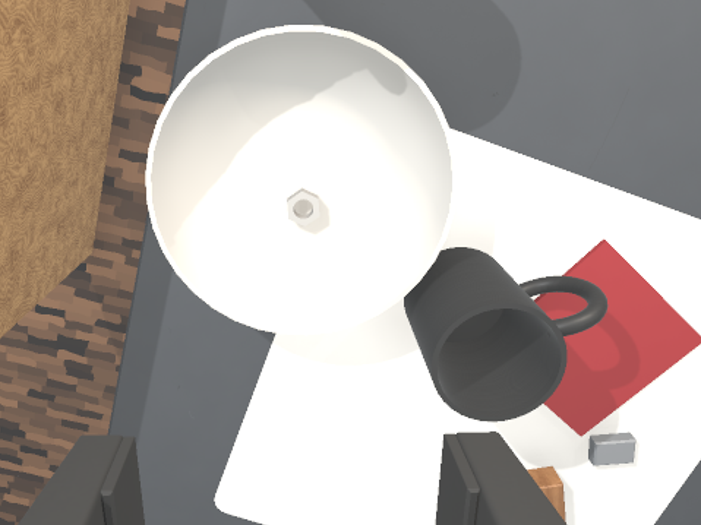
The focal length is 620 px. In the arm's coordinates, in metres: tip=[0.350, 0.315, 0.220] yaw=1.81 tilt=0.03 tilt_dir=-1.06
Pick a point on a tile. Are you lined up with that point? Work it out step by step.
Tile: pixel (616, 342)
Where the gripper would land: (300, 170)
Gap right in the picture ≈ 0.212 m
Gap up in the picture ≈ -0.117 m
Picture right, in the arm's axes = (cos(yaw), sin(yaw)) = (cos(1.81), sin(1.81)) = (-0.237, 0.972)
Picture up, in the arm's axes = (-sin(yaw), cos(yaw)) = (-0.972, -0.237)
Move = gap right × picture right + gap up × picture up = 0.212 × (-0.237, 0.972) + (-0.117) × (-0.972, -0.237) = (0.063, 0.234) m
Goal = tip + move = (0.350, 0.315) + (0.063, 0.234) = (0.413, 0.549) m
Length of the move = √(0.063² + 0.234²) = 0.242 m
Lined up (within 0.02 m)? 0.242 ≥ 0.02, so no
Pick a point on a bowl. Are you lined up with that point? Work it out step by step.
Bowl: pixel (286, 144)
Where the gripper would land: (300, 170)
Gap right in the picture ≈ -0.009 m
Gap up in the picture ≈ 0.017 m
Picture right, in the arm's axes = (cos(yaw), sin(yaw)) = (cos(1.81), sin(1.81)) = (-0.237, 0.972)
Picture up, in the arm's axes = (-sin(yaw), cos(yaw)) = (-0.972, -0.237)
Move = gap right × picture right + gap up × picture up = -0.009 × (-0.237, 0.972) + 0.017 × (-0.972, -0.237) = (-0.014, -0.013) m
Goal = tip + move = (0.350, 0.315) + (-0.014, -0.013) = (0.336, 0.302) m
Length of the move = √((-0.014)² + (-0.013)²) = 0.019 m
Lined up (within 0.02 m)? 0.019 < 0.02, so yes
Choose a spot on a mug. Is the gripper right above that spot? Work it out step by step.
Mug: pixel (498, 342)
Where the gripper would land: (300, 170)
Gap right in the picture ≈ 0.126 m
Gap up in the picture ≈ -0.107 m
Picture right, in the arm's axes = (cos(yaw), sin(yaw)) = (cos(1.81), sin(1.81)) = (-0.237, 0.972)
Picture up, in the arm's axes = (-sin(yaw), cos(yaw)) = (-0.972, -0.237)
Move = gap right × picture right + gap up × picture up = 0.126 × (-0.237, 0.972) + (-0.107) × (-0.972, -0.237) = (0.074, 0.148) m
Goal = tip + move = (0.350, 0.315) + (0.074, 0.148) = (0.424, 0.463) m
Length of the move = √(0.074² + 0.148²) = 0.165 m
Lined up (within 0.02 m)? 0.165 ≥ 0.02, so no
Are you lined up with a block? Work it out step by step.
Block: pixel (612, 449)
Where the gripper would land: (300, 170)
Gap right in the picture ≈ 0.221 m
Gap up in the picture ≈ -0.197 m
Picture right, in the arm's axes = (cos(yaw), sin(yaw)) = (cos(1.81), sin(1.81)) = (-0.237, 0.972)
Picture up, in the arm's axes = (-sin(yaw), cos(yaw)) = (-0.972, -0.237)
Move = gap right × picture right + gap up × picture up = 0.221 × (-0.237, 0.972) + (-0.197) × (-0.972, -0.237) = (0.139, 0.262) m
Goal = tip + move = (0.350, 0.315) + (0.139, 0.262) = (0.489, 0.577) m
Length of the move = √(0.139² + 0.262²) = 0.297 m
Lined up (within 0.02 m)? 0.297 ≥ 0.02, so no
